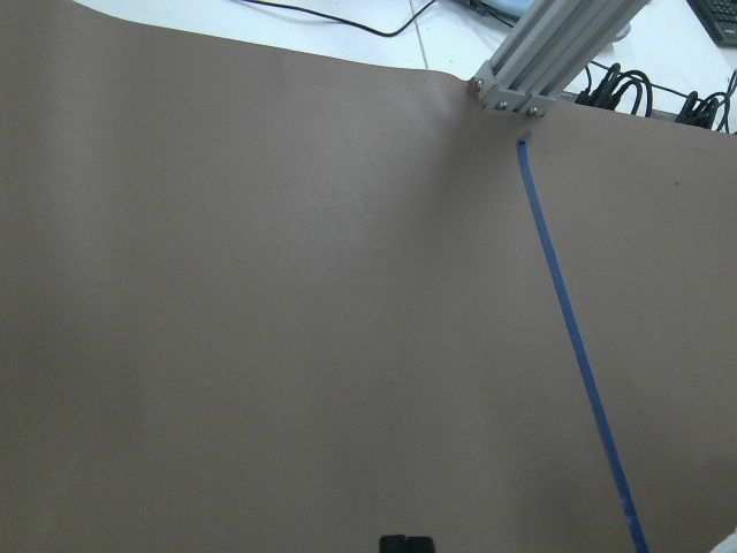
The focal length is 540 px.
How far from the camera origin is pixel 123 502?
0.801 ft

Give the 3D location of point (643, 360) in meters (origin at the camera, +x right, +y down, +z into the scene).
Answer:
(0.206, 0.060, 0.403)

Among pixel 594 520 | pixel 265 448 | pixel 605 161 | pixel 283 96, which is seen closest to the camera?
pixel 265 448

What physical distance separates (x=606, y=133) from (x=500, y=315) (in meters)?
0.252

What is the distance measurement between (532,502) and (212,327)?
0.215 meters

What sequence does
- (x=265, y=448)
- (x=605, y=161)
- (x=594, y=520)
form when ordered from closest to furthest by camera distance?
(x=265, y=448) → (x=594, y=520) → (x=605, y=161)

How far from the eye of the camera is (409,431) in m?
0.311

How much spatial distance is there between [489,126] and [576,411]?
236 millimetres

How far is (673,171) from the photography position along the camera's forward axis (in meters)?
0.524

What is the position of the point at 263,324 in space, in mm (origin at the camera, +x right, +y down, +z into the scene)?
(-60, 25, 304)

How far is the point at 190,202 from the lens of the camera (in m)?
0.318

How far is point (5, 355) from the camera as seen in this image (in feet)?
0.822

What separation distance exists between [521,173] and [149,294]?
0.984 feet

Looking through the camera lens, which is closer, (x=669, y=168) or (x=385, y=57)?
(x=669, y=168)

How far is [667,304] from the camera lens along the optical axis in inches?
17.21

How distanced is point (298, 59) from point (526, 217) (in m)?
0.211

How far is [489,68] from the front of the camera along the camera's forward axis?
0.432 m

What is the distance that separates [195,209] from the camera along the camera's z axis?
0.318 metres

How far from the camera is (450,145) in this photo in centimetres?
42.0

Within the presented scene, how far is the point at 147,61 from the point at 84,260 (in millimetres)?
147

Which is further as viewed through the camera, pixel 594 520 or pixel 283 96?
pixel 283 96

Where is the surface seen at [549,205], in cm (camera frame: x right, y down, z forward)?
(14.6, -6.0, 43.4)

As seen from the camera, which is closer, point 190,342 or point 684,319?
point 190,342
